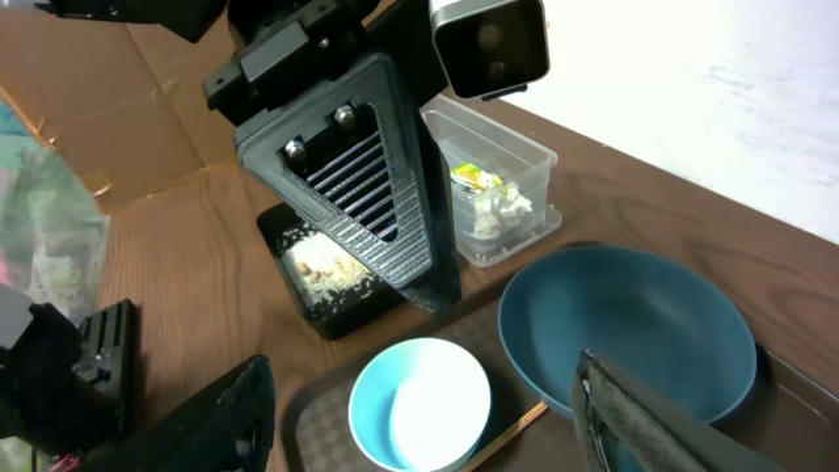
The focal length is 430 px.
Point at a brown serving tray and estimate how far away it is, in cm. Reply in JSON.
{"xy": [781, 424], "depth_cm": 32.9}
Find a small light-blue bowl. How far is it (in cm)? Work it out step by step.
Location: (421, 400)
Opposite edges: (349, 405), (489, 405)
Size in the image = 489 − 349 = 140 px
True size ≈ 12.1 cm
Distance = focal length × true size ÷ size in the image = 430 × 12.1 ÷ 140 = 37.2 cm
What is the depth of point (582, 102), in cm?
68.6
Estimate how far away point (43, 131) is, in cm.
75.3
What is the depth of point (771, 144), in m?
0.464
